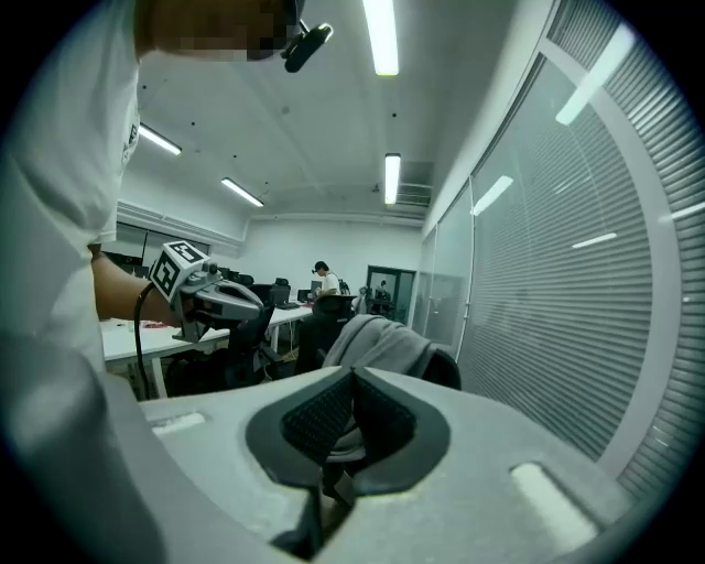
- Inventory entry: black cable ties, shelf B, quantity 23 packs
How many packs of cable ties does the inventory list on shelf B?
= The inventory lists 23 packs of black cable ties on shelf B.
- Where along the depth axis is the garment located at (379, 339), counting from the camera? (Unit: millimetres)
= 314
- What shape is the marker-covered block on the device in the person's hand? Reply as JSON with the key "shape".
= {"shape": "cube"}
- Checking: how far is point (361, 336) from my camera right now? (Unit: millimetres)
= 335
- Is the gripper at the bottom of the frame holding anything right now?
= No, its dark jaws don't appear to be gripping anything.
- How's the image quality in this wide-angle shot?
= It's a bit soft with a greenish tint and strong fisheye distortion, and the corners are black.
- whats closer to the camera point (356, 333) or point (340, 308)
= point (356, 333)
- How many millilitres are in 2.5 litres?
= 2500 mL
